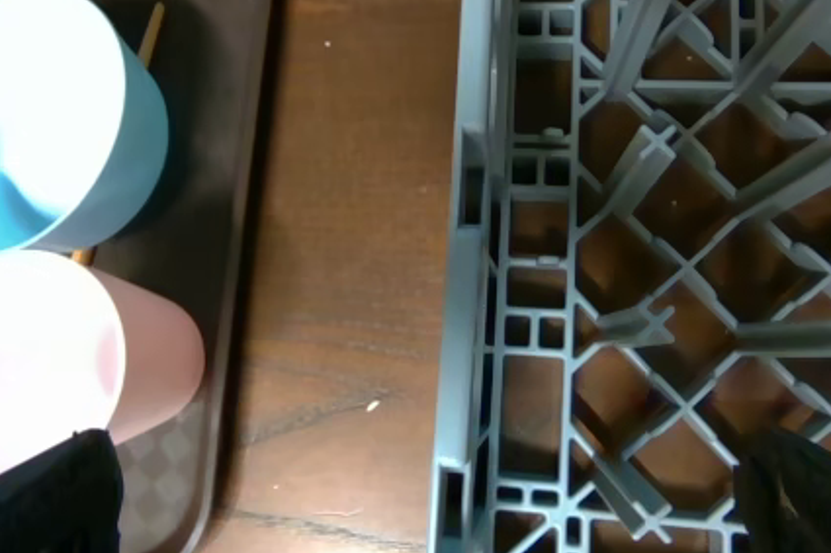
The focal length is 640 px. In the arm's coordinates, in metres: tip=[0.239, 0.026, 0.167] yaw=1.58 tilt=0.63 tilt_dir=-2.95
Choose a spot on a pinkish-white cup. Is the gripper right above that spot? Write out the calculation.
Pinkish-white cup: pixel (59, 352)
Spot straight below the gripper: (459, 435)
Offset right in the picture ≈ -0.170 m
Offset up in the picture ≈ 0.025 m
Picture right, in the arm's axes = (cos(yaw), sin(yaw)) = (cos(1.58), sin(1.58)) = (-0.009, 1.000)
Picture up, in the arm's axes = (-sin(yaw), cos(yaw)) = (-1.000, -0.009)
Move = offset right · picture right + offset up · picture up = -0.170 · (-0.009, 1.000) + 0.025 · (-1.000, -0.009) = (-0.023, -0.170) m
Goal = tip + move = (0.239, 0.026) + (-0.023, -0.170) = (0.216, -0.144) m
Length of the move = √((-0.023)² + (-0.170)²) = 0.172 m
Lined up (within 0.02 m)? 0.172 ≥ 0.02, so no
